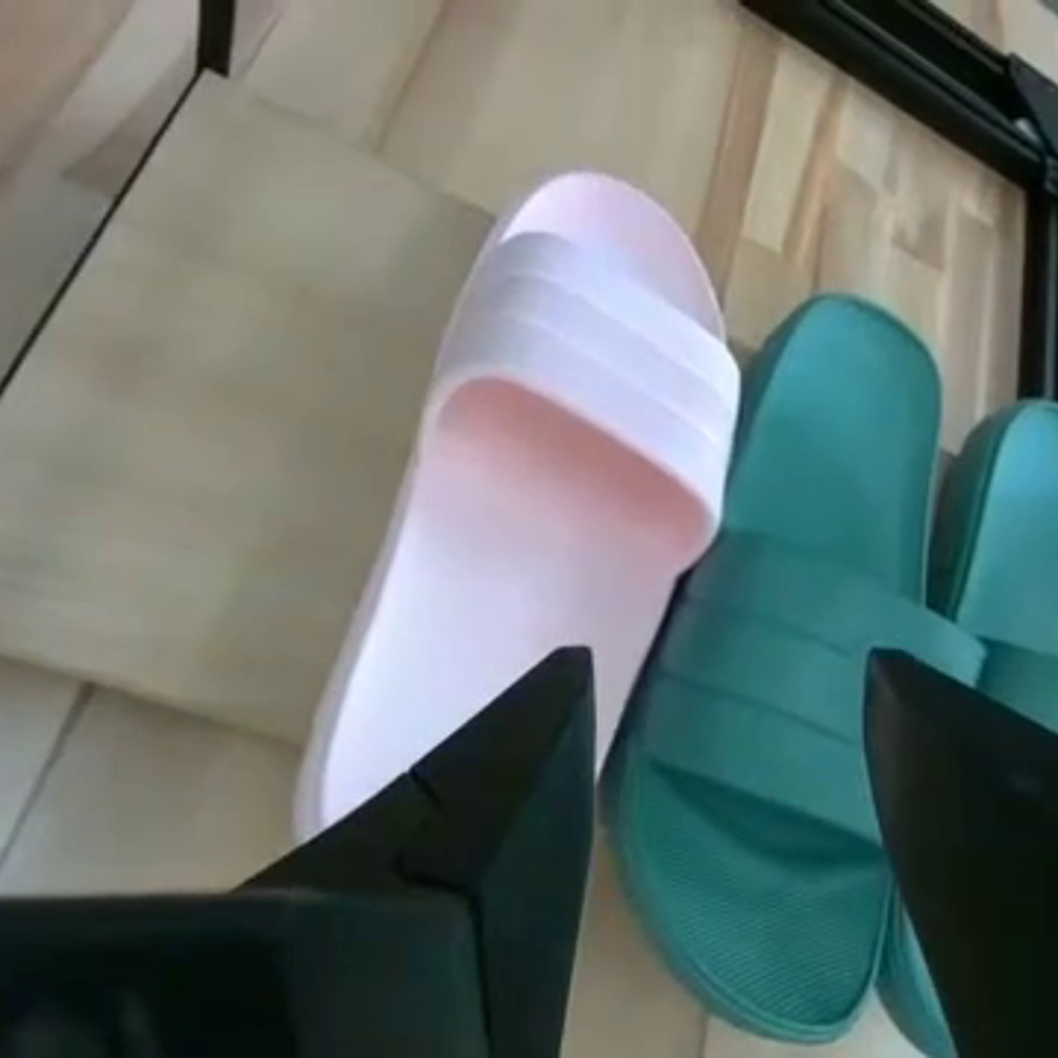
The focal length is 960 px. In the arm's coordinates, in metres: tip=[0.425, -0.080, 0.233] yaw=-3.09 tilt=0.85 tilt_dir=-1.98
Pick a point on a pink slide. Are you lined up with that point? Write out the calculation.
Pink slide: pixel (565, 480)
Going straight down, the gripper lands at: (357, 833)
Gap right in the image ≈ 0.038 m
Gap up in the image ≈ 0.101 m
Image right, in the arm's axes = (cos(yaw), sin(yaw)) = (cos(-3.09), sin(-3.09)) = (-0.999, -0.052)
Image up, in the arm's axes = (-sin(yaw), cos(yaw)) = (0.052, -0.999)
Move = gap right × image right + gap up × image up = 0.038 × (-0.999, -0.052) + 0.101 × (0.052, -0.999) = (-0.033, -0.103) m
Goal = tip + move = (0.425, -0.080) + (-0.033, -0.103) = (0.392, -0.183) m
Length of the move = √((-0.033)² + (-0.103)²) = 0.108 m
Lined up (within 0.02 m)? 0.108 ≥ 0.02, so no
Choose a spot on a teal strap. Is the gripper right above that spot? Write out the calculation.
Teal strap: pixel (1035, 680)
Going straight down, the gripper lands at: (357, 833)
Gap right in the image ≈ 0.194 m
Gap up in the image ≈ 0.047 m
Image right, in the arm's axes = (cos(yaw), sin(yaw)) = (cos(-3.09), sin(-3.09)) = (-0.999, -0.052)
Image up, in the arm's axes = (-sin(yaw), cos(yaw)) = (0.052, -0.999)
Move = gap right × image right + gap up × image up = 0.194 × (-0.999, -0.052) + 0.047 × (0.052, -0.999) = (-0.191, -0.057) m
Goal = tip + move = (0.425, -0.080) + (-0.191, -0.057) = (0.234, -0.137) m
Length of the move = √((-0.191)² + (-0.057)²) = 0.199 m
Lined up (within 0.02 m)? 0.199 ≥ 0.02, so no
